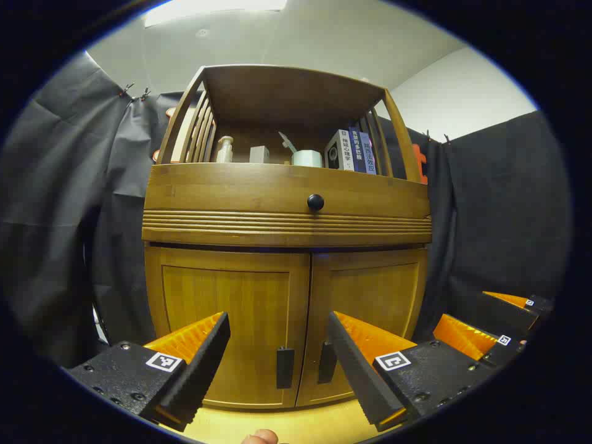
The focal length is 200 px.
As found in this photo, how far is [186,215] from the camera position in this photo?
25.9cm

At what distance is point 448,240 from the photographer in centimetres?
73.9

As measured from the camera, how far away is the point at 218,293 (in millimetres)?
267

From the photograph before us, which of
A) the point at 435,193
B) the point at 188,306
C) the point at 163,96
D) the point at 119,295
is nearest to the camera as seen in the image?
the point at 188,306

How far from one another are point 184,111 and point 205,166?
22.8cm

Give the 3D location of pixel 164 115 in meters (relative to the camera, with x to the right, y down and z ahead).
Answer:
(-0.571, -0.555, 0.614)

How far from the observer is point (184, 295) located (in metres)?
0.255

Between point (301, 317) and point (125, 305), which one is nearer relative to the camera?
point (301, 317)

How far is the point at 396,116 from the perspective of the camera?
43.9 cm

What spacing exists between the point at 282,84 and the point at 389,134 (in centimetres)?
60.2

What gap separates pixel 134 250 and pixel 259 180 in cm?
57.2

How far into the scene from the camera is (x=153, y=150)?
0.594 meters

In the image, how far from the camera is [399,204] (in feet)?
1.093

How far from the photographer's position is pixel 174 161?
2.020ft

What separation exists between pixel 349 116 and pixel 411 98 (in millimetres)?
998

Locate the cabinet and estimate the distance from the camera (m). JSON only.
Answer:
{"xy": [287, 203], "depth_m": 0.291}

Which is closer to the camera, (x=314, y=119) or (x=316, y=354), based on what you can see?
(x=316, y=354)

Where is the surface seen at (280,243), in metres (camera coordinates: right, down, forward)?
(-0.022, 0.035, 0.281)
